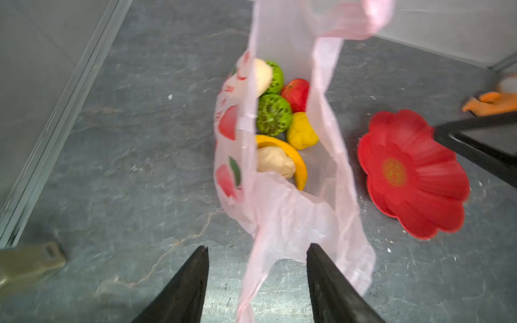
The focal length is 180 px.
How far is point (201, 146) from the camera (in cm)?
36.1
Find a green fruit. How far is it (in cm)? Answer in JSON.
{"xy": [275, 113], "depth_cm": 34.3}
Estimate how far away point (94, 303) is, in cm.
27.1
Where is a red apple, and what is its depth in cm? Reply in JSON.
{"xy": [295, 91], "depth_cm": 36.3}
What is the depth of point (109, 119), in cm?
34.9
